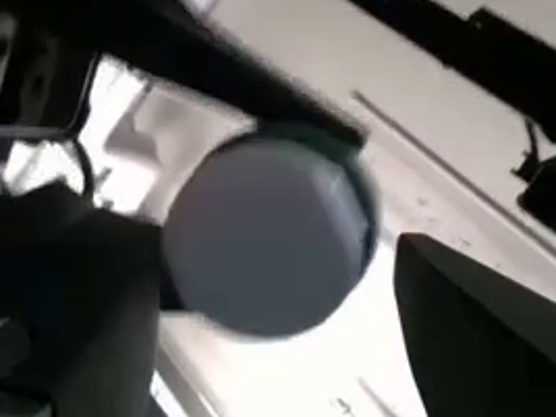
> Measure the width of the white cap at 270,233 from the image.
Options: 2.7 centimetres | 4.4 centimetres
2.7 centimetres
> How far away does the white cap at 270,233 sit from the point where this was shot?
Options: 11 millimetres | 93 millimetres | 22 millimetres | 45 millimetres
93 millimetres
